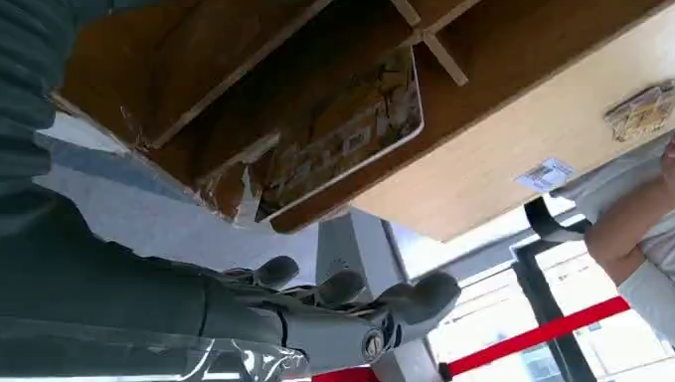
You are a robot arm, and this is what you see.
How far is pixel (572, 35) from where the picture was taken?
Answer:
129 millimetres
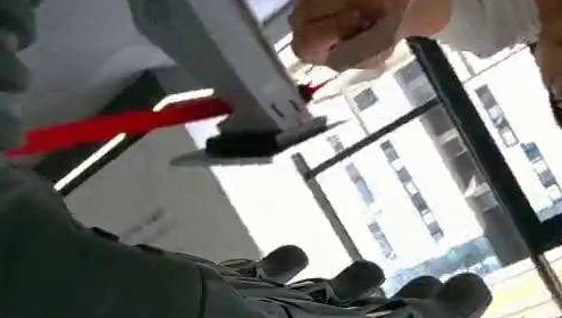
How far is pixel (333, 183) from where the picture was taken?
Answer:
4199 millimetres
